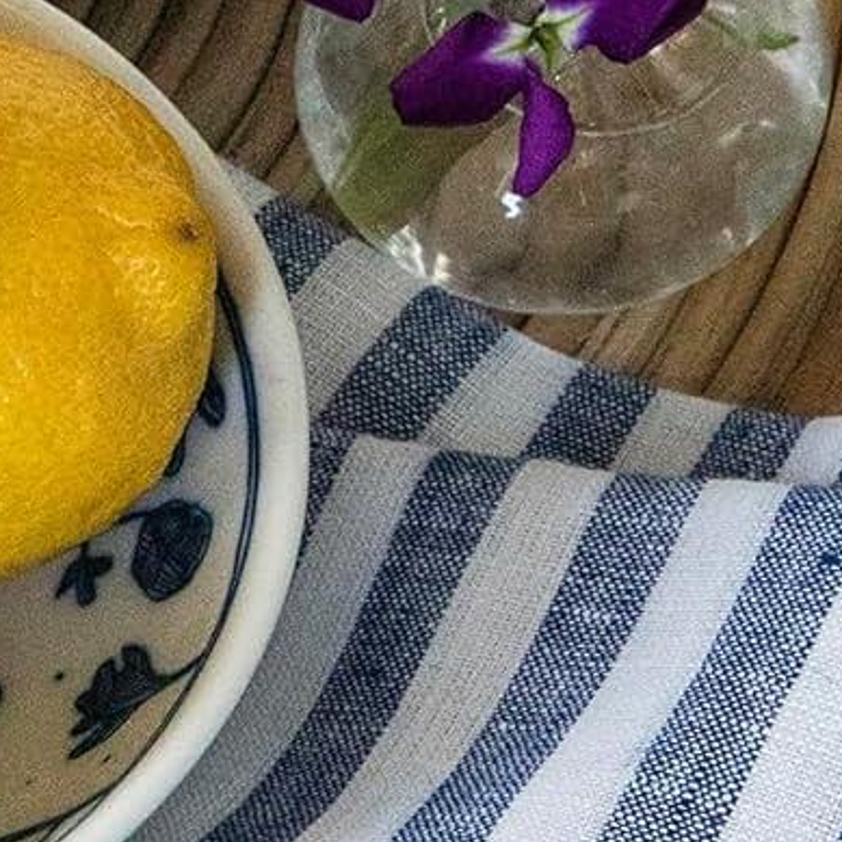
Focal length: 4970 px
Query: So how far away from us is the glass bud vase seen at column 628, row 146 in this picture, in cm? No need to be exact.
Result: About 61 centimetres from the camera.
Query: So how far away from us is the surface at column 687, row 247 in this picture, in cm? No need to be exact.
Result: About 62 centimetres from the camera.
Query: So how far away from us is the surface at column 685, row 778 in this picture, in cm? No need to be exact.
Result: About 55 centimetres from the camera.
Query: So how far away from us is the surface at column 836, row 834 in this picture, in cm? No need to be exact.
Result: About 55 centimetres from the camera.
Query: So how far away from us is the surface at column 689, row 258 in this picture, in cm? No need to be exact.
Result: About 62 centimetres from the camera.
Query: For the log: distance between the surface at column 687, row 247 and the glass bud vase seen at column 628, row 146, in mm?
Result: They're about 17 millimetres apart.
